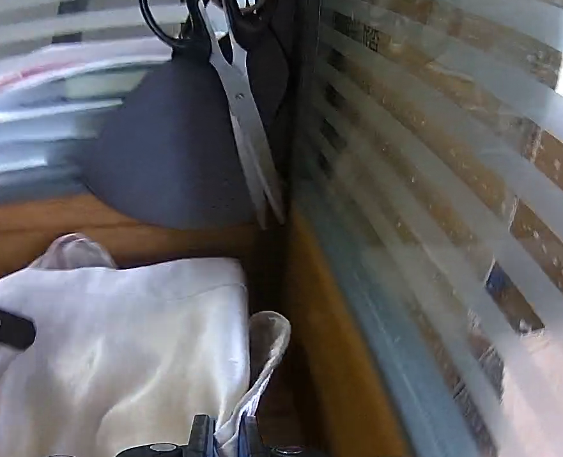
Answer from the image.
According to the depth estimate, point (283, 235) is 32 cm from the camera.
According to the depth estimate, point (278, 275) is 34 cm from the camera.
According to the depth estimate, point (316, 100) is 26 cm from the camera.
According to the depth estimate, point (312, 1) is 24 cm from the camera.
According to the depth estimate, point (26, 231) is 30 cm from the camera.
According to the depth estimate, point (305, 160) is 28 cm from the camera.
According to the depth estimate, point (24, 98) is 25 cm from the camera.
